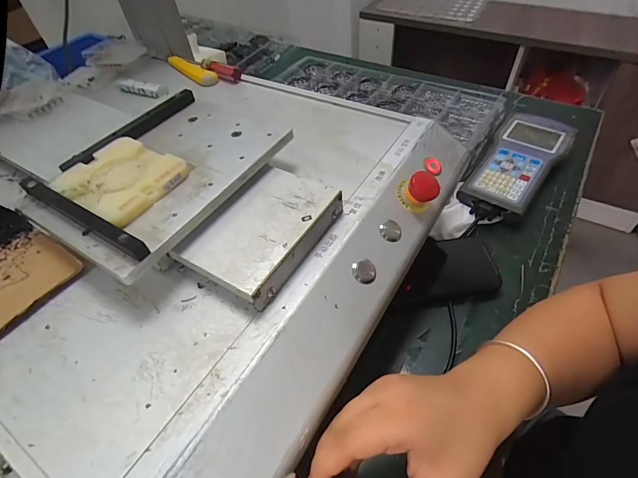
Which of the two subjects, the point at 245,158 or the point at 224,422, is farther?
the point at 245,158

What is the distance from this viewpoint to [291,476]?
0.728 feet

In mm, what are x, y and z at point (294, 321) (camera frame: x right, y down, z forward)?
(-17, 58, 255)

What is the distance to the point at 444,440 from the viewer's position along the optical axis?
216 millimetres

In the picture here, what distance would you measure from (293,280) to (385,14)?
1.349 metres

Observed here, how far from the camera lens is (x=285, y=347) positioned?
24.7 centimetres

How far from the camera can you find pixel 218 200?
28.9cm

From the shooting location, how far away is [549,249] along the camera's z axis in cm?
44.8

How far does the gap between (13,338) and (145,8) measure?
0.497m

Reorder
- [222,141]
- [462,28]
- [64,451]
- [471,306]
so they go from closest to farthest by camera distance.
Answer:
[64,451] → [222,141] → [471,306] → [462,28]

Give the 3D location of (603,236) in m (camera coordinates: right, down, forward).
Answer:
(1.112, -0.012, 1.394)

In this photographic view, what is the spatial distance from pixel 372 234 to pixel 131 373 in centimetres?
20.6

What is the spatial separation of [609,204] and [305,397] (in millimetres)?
1560

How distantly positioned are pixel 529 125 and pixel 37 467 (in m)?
0.687

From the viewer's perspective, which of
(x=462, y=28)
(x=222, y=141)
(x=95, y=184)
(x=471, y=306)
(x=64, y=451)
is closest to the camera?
(x=64, y=451)

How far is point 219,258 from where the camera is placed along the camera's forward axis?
0.270 metres

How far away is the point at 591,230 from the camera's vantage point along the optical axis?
1400 mm

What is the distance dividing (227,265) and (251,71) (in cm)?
69.2

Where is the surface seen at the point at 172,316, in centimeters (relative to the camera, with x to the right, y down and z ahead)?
(-10.7, 5.6, 26.7)

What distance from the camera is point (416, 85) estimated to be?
683mm

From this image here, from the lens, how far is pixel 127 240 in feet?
0.814

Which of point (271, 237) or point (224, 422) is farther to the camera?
point (271, 237)

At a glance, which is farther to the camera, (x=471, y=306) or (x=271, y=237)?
(x=471, y=306)
